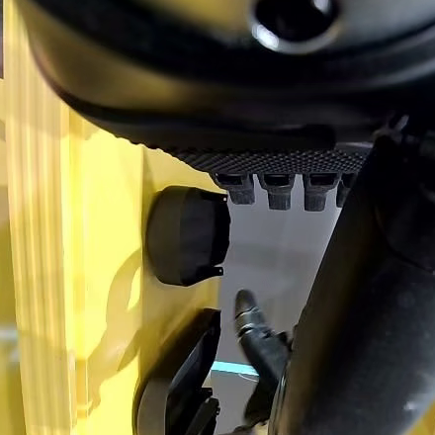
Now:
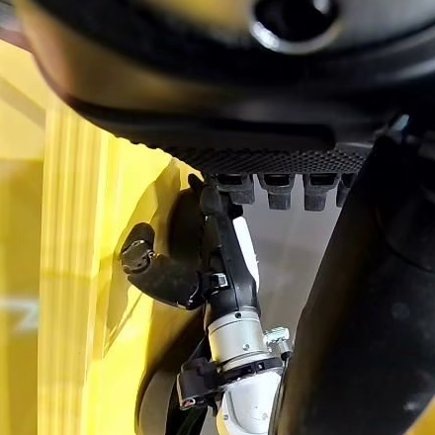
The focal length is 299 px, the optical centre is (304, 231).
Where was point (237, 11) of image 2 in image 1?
on the gripper
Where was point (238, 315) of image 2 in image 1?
moved
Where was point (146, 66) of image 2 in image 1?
on the gripper
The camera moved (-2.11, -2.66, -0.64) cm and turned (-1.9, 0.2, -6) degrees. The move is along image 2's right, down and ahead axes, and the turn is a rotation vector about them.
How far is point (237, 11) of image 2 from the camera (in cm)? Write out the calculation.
Match in image 1: it moves with the camera, so can't triangulate
Estimated depth ≈ 4.0 cm
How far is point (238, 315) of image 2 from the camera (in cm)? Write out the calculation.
Match in image 1: it moved, so can't triangulate
Estimated depth ≈ 28.2 cm
